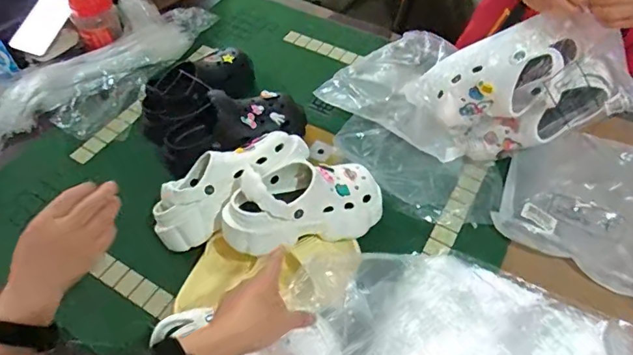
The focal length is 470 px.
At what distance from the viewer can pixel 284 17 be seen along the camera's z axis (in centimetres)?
106.1

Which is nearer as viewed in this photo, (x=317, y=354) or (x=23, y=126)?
(x=317, y=354)

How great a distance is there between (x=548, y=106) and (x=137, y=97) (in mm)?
752

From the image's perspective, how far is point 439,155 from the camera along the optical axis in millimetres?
817

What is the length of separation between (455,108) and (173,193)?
455 millimetres

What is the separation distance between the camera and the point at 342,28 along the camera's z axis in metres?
1.06

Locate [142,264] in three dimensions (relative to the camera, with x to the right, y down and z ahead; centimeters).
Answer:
(-34.2, 17.1, 91.7)

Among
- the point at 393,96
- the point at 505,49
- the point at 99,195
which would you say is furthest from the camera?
the point at 393,96

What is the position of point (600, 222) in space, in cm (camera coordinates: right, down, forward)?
(45.9, 7.2, 75.2)

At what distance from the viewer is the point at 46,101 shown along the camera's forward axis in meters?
0.92

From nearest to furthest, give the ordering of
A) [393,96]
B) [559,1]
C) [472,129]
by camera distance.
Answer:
[559,1] → [472,129] → [393,96]

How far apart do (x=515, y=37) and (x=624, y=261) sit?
15.15 inches

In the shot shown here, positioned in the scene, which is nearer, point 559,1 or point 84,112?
point 559,1

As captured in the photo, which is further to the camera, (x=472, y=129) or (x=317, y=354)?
(x=472, y=129)

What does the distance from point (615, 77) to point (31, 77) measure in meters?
1.03

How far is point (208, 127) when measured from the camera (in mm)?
795

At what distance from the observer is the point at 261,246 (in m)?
0.67

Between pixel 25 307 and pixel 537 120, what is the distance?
72.2cm

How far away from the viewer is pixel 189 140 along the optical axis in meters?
0.81

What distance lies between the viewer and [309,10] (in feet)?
3.60

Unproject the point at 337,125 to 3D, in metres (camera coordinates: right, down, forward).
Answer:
(0.043, -0.105, 0.942)

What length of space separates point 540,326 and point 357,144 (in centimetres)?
42.5

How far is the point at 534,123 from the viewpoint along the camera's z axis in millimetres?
719
